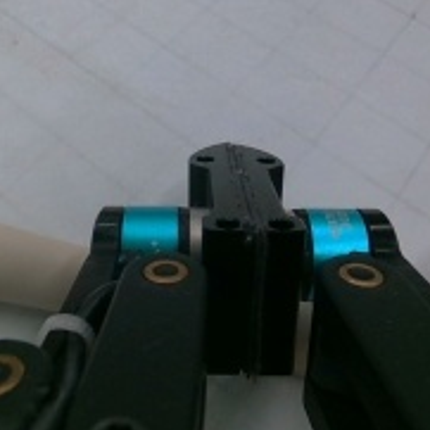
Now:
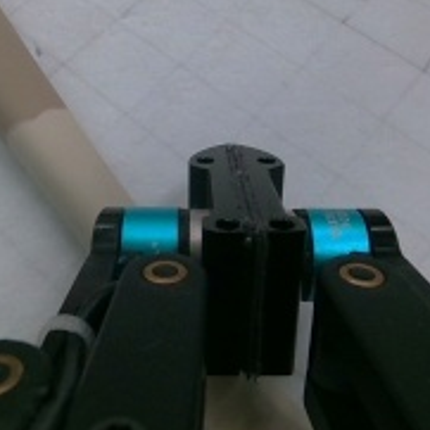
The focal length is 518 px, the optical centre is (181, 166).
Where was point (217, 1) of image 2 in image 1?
out of view
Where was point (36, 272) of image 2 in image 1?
[27, 116]
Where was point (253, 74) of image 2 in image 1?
out of view
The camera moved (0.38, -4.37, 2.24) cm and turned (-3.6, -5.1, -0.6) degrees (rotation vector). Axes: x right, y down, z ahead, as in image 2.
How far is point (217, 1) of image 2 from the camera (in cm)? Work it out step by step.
In image 1: out of view, so can't triangulate
Depth: about 14.2 cm
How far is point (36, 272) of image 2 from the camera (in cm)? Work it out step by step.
In image 1: (27, 116)
Lens distortion: small
Corrected for the turn = (27, 116) rotated by (3.6, 5.1, 0.6) degrees = (76, 83)
Disparity in y = 83 - 272 = -189 px
Pixels from centre = 83 - 166 = -83 px
Depth = (focal length * move down - pixels from centre * move ahead) / disparity = (518 * (-4.37) - (-83) * 2.24) / (-189) = (-2263.66 - (-185.92)) / (-189) = -2077.74 / (-189) = 11.0 cm
